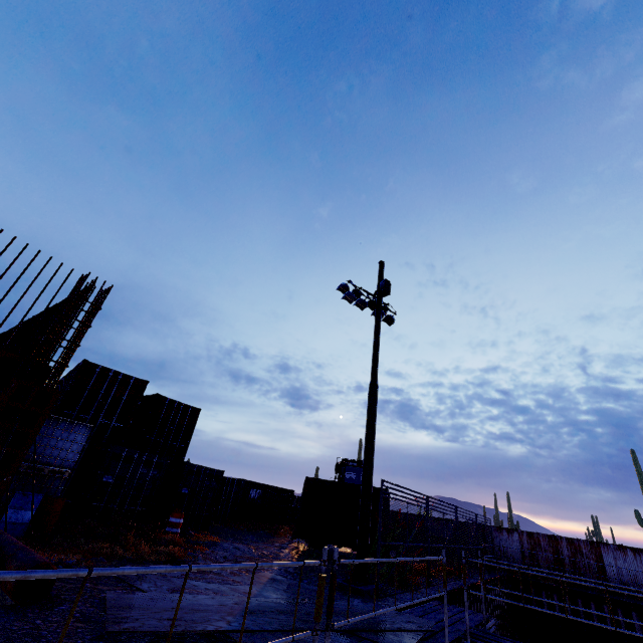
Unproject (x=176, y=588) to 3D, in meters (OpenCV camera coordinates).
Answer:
(-2.71, 4.98, 6.01)

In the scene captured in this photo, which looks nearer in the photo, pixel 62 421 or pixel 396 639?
pixel 396 639

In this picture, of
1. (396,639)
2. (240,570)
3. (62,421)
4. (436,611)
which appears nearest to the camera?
(396,639)

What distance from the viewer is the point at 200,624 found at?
454 centimetres

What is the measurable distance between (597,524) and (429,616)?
3205 inches

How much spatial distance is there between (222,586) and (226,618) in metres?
2.05

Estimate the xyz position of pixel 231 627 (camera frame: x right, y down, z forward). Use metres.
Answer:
(-1.29, 4.39, 4.62)

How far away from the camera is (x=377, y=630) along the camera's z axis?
5520 millimetres

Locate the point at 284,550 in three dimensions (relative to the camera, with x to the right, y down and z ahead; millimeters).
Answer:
(-1469, 9159, 12883)

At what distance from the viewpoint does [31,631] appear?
3.72 meters

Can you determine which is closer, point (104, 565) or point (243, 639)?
point (243, 639)

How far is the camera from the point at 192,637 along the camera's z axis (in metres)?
4.39

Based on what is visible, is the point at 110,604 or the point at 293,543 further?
the point at 293,543

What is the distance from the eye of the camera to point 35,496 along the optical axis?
24.9 feet

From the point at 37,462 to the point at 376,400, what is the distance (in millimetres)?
9807

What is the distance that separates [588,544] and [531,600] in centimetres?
490

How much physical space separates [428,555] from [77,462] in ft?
40.2

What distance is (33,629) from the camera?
377 centimetres

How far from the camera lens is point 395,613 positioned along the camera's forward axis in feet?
21.9

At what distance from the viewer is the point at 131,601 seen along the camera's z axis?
16.3 feet

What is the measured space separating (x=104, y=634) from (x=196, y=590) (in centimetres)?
247

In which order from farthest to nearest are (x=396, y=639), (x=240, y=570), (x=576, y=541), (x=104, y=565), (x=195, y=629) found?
(x=576, y=541), (x=240, y=570), (x=104, y=565), (x=396, y=639), (x=195, y=629)

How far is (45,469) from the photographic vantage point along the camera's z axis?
8609mm
